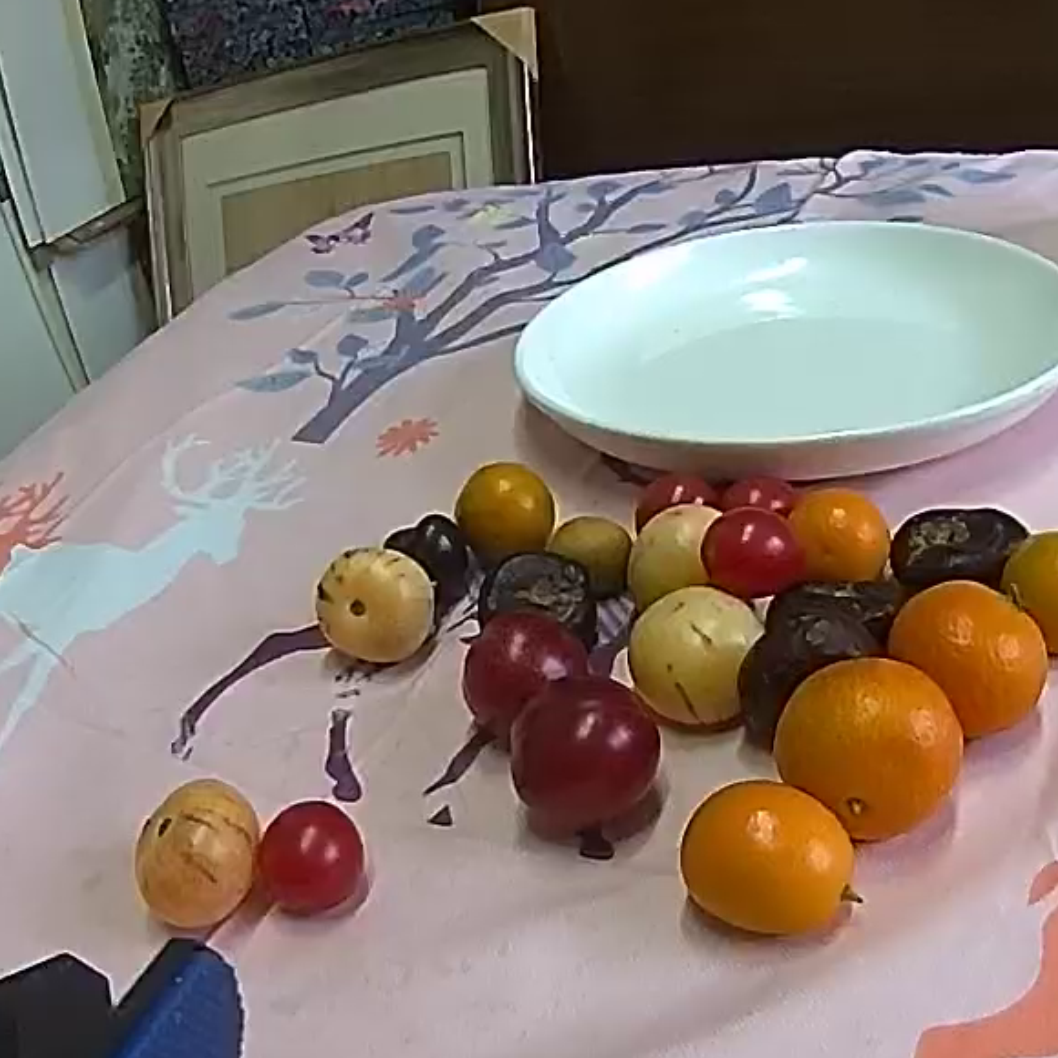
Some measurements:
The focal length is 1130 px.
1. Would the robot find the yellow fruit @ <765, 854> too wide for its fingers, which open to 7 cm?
nope
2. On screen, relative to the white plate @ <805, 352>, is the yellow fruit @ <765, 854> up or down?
down
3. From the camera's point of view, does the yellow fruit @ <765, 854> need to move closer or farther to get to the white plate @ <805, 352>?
farther
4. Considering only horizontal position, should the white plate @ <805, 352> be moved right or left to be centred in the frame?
left
